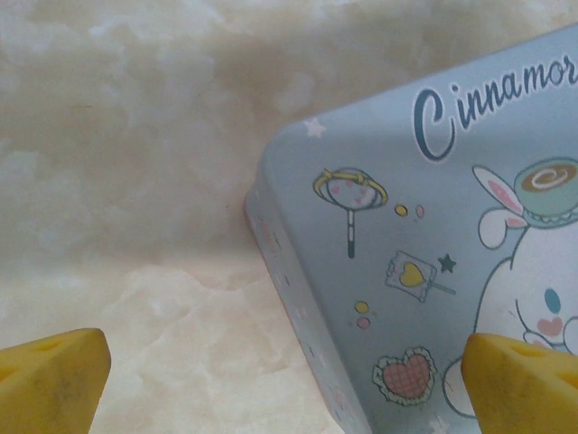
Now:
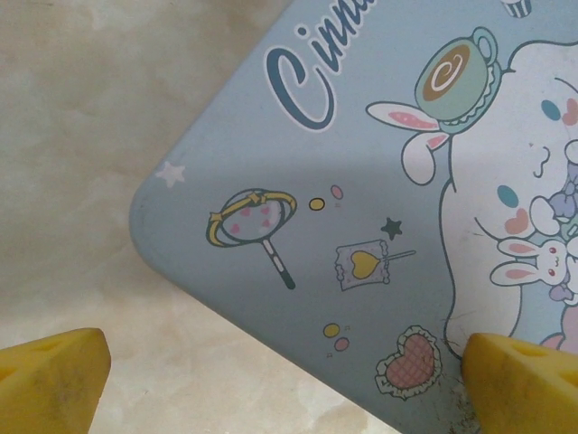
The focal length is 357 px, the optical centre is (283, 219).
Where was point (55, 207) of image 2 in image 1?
[98, 301]
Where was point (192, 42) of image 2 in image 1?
[218, 133]
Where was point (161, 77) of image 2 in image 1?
[189, 169]
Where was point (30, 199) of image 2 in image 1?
[75, 295]
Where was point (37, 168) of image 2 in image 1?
[80, 265]
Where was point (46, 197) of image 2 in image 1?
[89, 292]
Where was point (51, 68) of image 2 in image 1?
[90, 168]
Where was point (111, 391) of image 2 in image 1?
out of view
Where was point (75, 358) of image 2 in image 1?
on the gripper
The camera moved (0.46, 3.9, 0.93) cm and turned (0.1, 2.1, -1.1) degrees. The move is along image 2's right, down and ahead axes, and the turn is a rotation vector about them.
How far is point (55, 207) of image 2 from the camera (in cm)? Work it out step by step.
Same point in image 1: (98, 301)
Lens distortion: small
Without the rotation = (98, 301) rotated by (-0.1, -2.1, 1.1) degrees = (79, 300)
Parallax in y = 300 - 207 = 93 px
Pixels from centre = 300 - 219 = 81 px
Depth = (focal length * move down - pixels from centre * move ahead) / parallax = (357 * 3.9 - 81 * 0.93) / 93 = (1392.3 - 75.33) / 93 = 1316.97 / 93 = 14.2 cm
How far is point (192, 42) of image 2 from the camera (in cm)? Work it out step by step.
Same point in image 1: (218, 133)
Lens distortion: small
Without the rotation = (218, 133) rotated by (-0.1, -2.1, 1.1) degrees = (206, 132)
Parallax in y = 132 - 42 = 90 px
Pixels from centre = 132 - 219 = -87 px
Depth = (focal length * move down - pixels from centre * move ahead) / parallax = (357 * 3.9 - (-87) * 0.93) / 90 = (1392.3 - (-80.91)) / 90 = 1473.21 / 90 = 16.4 cm
